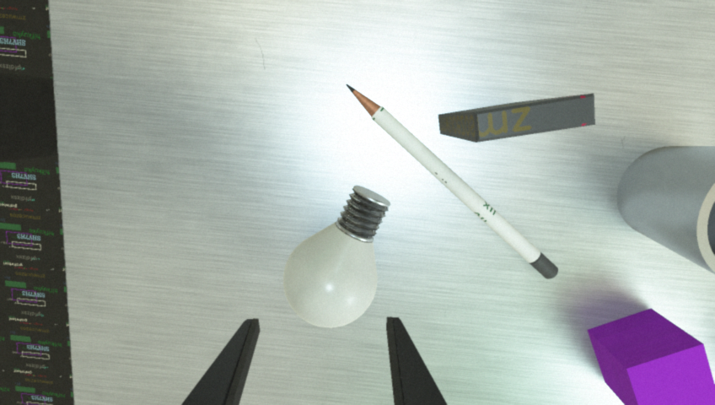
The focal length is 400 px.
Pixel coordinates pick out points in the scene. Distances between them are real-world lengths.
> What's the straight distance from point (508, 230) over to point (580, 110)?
7 centimetres
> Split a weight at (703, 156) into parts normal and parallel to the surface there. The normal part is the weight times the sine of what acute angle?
4 deg
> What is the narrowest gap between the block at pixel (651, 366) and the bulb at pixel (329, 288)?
10 centimetres
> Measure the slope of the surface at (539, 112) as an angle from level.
0 deg
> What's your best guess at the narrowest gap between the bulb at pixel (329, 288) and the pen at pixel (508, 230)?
2 centimetres
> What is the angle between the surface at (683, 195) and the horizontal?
86 deg
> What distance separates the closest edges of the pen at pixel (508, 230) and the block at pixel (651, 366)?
3 centimetres
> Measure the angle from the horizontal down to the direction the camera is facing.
78 deg
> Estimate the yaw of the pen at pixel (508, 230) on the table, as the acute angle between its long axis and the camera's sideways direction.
42 deg
